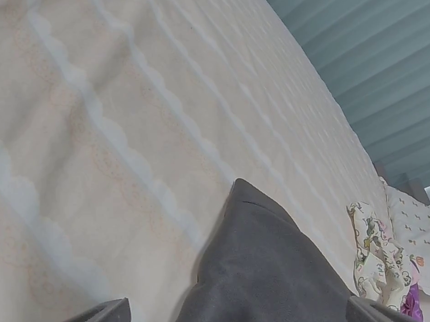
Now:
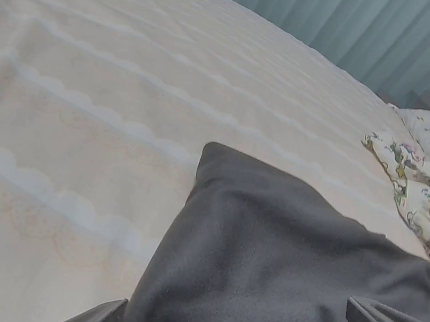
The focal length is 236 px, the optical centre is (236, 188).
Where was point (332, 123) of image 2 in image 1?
[330, 184]
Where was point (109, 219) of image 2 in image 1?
[184, 213]
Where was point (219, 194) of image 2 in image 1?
[260, 224]
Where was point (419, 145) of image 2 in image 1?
[391, 225]
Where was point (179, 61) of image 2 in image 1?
[243, 92]
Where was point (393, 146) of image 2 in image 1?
[369, 220]
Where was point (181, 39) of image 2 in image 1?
[247, 68]
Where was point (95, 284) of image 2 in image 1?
[170, 256]
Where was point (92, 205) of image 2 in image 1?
[176, 198]
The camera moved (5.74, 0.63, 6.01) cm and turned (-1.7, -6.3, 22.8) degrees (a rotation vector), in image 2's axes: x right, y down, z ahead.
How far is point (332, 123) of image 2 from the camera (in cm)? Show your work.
Match in image 1: (330, 184)
Lens distortion: too large to triangulate
Depth by eye ≈ 39.3 cm
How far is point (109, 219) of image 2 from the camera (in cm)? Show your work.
Match in image 1: (184, 213)
Lens distortion: too large to triangulate
Depth by eye ≈ 11.7 cm
